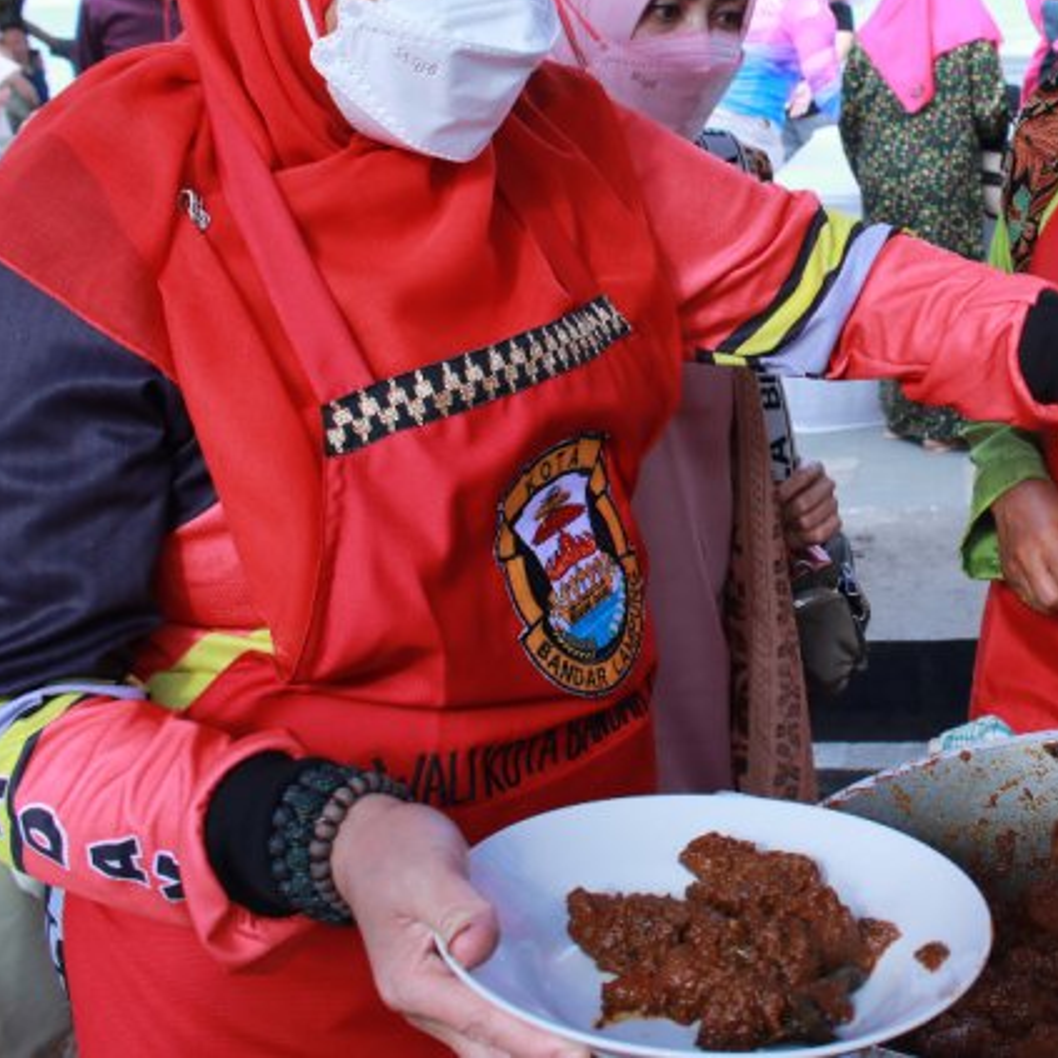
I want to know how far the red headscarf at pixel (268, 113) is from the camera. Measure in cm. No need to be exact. Looks like 146 centimeters.
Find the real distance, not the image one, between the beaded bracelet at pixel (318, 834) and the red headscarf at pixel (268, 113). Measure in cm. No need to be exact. Looks like 44 centimeters.
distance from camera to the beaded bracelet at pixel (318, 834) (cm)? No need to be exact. 127 centimeters from the camera.
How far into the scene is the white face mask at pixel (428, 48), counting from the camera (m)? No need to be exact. Estimated at 1.45 meters.
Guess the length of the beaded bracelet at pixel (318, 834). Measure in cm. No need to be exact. Looks like 8 centimeters.
